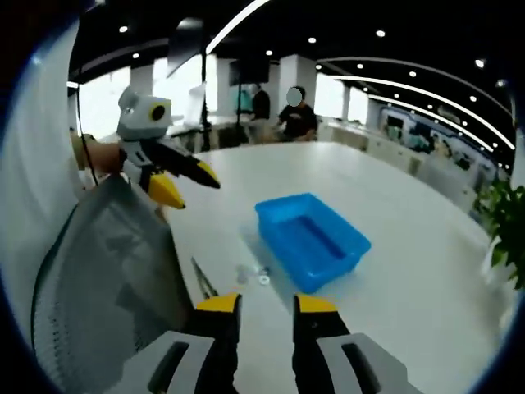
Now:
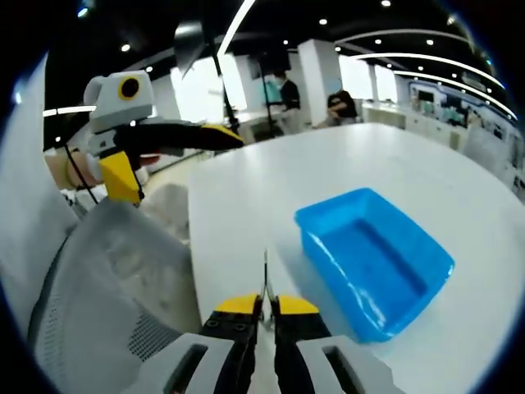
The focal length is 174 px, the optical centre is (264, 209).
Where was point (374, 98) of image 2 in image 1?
[343, 117]
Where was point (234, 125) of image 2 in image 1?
[206, 129]
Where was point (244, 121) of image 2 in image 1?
[214, 125]
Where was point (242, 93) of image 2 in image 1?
[215, 94]
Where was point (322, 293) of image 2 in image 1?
[272, 259]
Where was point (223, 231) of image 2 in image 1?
[197, 216]
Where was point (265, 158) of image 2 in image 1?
[232, 162]
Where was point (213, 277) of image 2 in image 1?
[190, 247]
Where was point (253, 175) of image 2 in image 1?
[221, 175]
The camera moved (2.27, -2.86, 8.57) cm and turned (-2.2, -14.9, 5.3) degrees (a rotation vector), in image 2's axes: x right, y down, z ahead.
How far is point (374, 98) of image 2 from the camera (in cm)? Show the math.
In image 1: (343, 117)
Lens distortion: too large to triangulate
Depth by eye ≈ 375.6 cm
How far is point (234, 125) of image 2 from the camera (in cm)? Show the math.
In image 1: (206, 129)
Lens distortion: too large to triangulate
Depth by eye ≈ 85.7 cm
